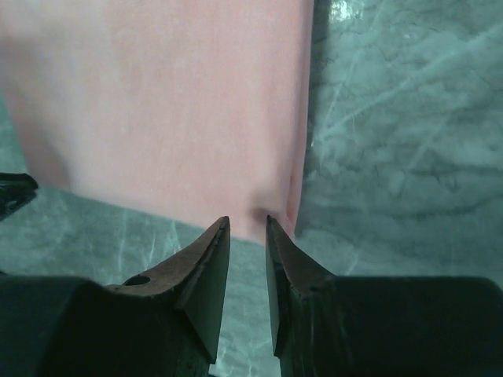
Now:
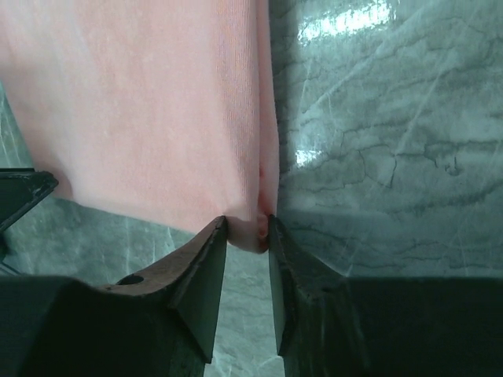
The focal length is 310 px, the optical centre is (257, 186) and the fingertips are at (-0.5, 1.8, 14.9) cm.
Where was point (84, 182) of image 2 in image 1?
[89, 176]
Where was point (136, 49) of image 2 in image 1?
[167, 54]
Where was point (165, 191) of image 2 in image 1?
[185, 190]
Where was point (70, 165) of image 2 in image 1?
[71, 158]
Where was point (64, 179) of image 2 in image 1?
[59, 171]
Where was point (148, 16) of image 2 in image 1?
[186, 26]
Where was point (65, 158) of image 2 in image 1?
[66, 150]
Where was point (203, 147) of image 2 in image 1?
[233, 153]
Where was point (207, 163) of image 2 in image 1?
[237, 168]
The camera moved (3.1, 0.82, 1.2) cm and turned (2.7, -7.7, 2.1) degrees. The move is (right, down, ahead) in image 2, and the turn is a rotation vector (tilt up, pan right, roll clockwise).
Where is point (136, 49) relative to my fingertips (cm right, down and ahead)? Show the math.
Same point in image 1: (167, 54)
Lens distortion: small
Without the rotation = (167, 54) rotated by (-2.7, 7.7, -2.1) degrees = (208, 77)
Disparity in x = 208 − 136 = 72 px
Pixels from centre = 208 − 257 = -49 px
Depth = (focal length × move right − pixels from centre × move ahead) / disparity = (310 × 3.1 − (-49) × 1.2) / 72 = (961 − (-58.8)) / 72 = 1019.8 / 72 = 14.2 cm
Right of the camera = (x − centre x) × depth / focal length = (136 − 257) × 14.2 / 310 = -5.5 cm
Down from the camera = (y − centre y) × depth / focal length = (49 − 186) × 14.2 / 310 = -6.3 cm
Offset = (right, down, depth) − fingertips = (-5.5, -6.3, 14.2) − (-0.5, 1.8, 14.9) = (-5.0, -8.1, -0.7) cm
Between the fingers? no
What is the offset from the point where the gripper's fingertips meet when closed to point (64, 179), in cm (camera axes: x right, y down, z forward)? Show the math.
Same point in image 1: (59, 171)
Lens distortion: small
Without the rotation = (59, 171) rotated by (-2.7, 7.7, -2.1) degrees = (113, 192)
Disparity in x = 113 − 64 = 49 px
Pixels from centre = 113 − 257 = -144 px
Depth = (focal length × move right − pixels from centre × move ahead) / disparity = (310 × 3.1 − (-144) × 1.2) / 49 = (961 − (-172.8)) / 49 = 1133.8 / 49 = 23.1 cm
Right of the camera ≈ -14.6 cm
Down from the camera ≈ -0.6 cm
Offset = (right, down, depth) − fingertips = (-14.6, -0.6, 23.1) − (-0.5, 1.8, 14.9) = (-14.1, -2.4, 8.2) cm
Between the fingers? no
